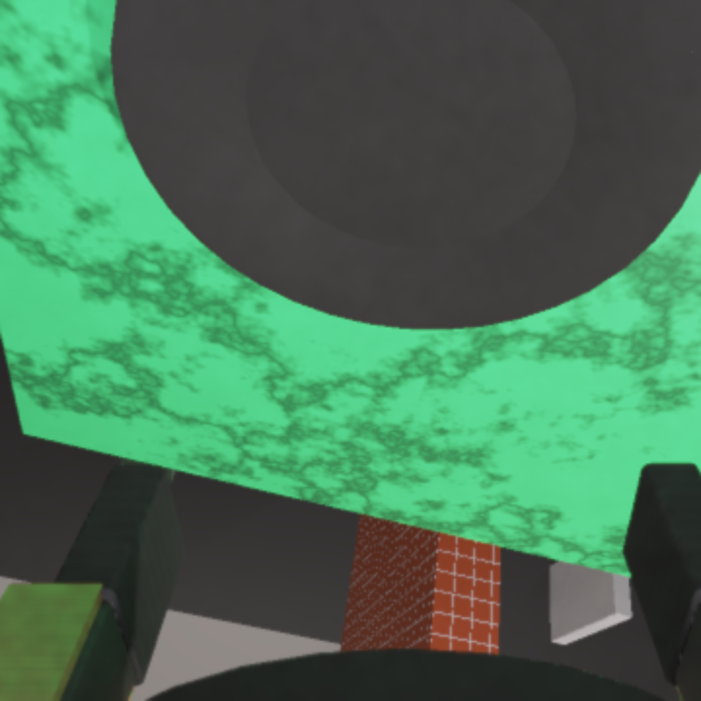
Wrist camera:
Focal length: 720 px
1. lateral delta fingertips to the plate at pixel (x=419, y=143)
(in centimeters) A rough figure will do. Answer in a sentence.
I need to move sideways to line up with the plate, and the move is 1 centimetre to the right.
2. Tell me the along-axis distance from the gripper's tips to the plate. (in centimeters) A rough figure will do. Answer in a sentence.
In the pointing direction, the distance still to close between the jaws and the plate is 25 centimetres.
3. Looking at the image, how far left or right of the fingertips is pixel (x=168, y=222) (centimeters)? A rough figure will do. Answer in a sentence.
I need to move sideways to line up with pixel (x=168, y=222), and the move is 13 centimetres to the left.
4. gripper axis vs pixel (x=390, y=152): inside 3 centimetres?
Yes.
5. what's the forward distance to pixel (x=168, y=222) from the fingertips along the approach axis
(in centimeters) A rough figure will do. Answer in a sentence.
In the pointing direction, the distance still to close between the jaws and pixel (x=168, y=222) is 30 centimetres.
